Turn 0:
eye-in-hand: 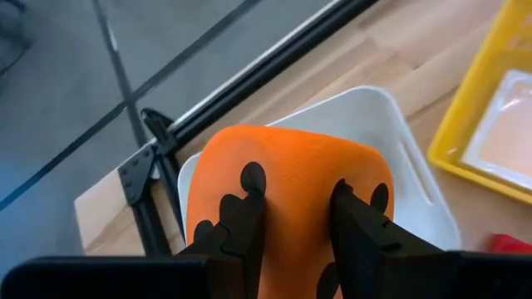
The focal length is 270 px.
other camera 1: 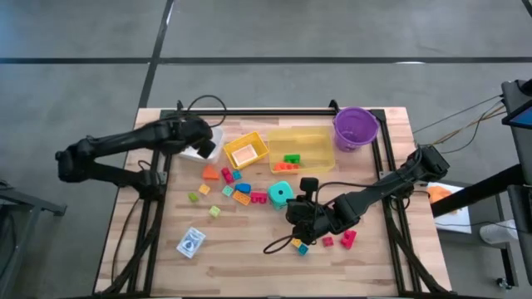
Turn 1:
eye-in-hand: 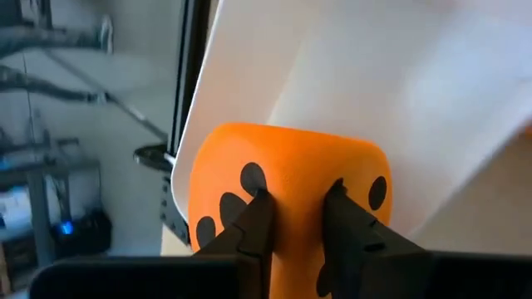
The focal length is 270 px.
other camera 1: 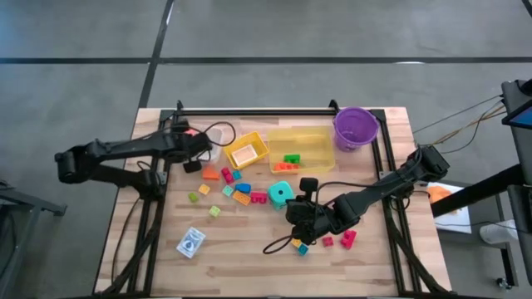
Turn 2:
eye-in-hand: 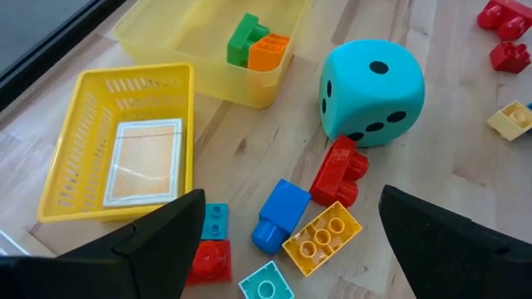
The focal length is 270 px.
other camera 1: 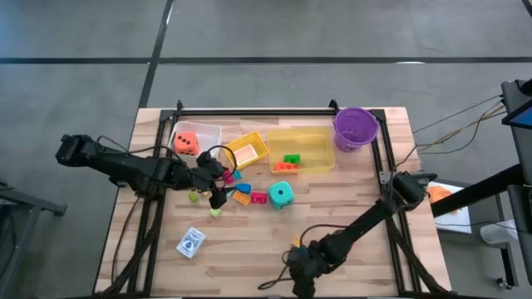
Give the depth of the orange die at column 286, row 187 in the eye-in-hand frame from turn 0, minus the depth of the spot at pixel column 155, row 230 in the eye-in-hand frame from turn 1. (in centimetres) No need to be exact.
-208 cm
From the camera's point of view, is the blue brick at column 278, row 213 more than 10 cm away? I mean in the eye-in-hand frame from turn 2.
Yes
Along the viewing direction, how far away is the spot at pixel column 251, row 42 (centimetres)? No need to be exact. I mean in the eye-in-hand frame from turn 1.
17 cm
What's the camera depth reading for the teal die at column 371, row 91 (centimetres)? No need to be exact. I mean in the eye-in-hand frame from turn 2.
23 cm
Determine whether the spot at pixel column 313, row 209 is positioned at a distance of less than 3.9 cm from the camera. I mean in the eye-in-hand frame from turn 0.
No
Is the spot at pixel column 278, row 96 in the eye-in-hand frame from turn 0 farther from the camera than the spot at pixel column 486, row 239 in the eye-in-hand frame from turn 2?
Yes
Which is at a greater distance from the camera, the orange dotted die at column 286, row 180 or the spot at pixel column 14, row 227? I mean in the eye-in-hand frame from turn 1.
The spot at pixel column 14, row 227
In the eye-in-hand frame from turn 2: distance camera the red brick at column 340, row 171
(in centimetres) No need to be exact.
25 cm
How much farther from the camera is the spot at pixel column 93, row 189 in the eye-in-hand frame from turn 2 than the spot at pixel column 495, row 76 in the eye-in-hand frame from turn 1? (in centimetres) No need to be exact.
12 cm
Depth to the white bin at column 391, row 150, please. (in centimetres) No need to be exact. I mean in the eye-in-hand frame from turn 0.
21 cm
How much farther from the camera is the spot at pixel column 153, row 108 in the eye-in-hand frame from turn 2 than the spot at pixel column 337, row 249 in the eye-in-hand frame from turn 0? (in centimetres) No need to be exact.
22 cm
